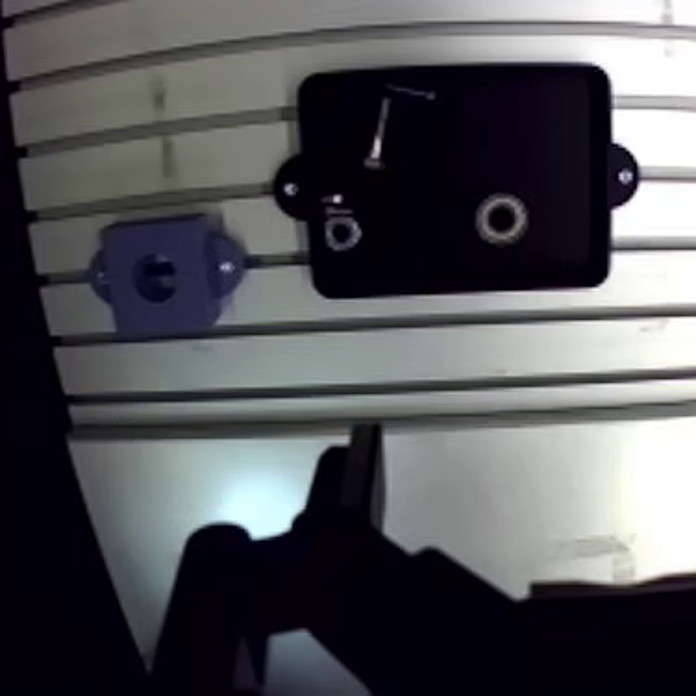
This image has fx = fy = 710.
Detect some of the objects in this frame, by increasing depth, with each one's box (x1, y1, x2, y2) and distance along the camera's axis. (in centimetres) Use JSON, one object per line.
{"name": "metal ring", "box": [476, 193, 528, 246], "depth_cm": 45.7}
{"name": "purple plastic block", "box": [89, 217, 244, 337], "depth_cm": 48.2}

